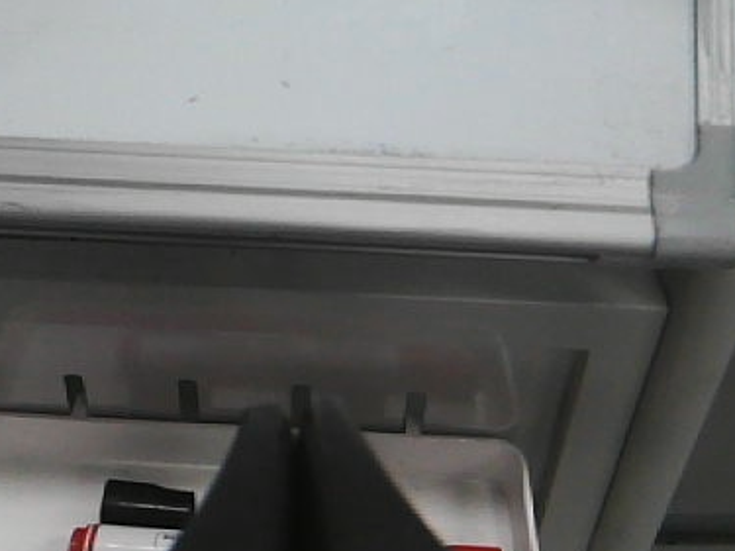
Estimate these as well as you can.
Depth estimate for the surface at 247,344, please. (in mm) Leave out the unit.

321

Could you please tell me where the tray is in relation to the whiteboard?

The tray is below the whiteboard.

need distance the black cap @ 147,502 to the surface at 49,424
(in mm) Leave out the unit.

46

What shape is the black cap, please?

Roughly cylindrical

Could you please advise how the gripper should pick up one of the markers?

Grip gently around its barrel

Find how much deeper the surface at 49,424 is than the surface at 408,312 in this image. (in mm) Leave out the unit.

49

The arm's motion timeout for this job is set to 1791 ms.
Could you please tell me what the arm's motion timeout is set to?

1791 ms

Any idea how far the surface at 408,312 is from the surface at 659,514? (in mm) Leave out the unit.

131

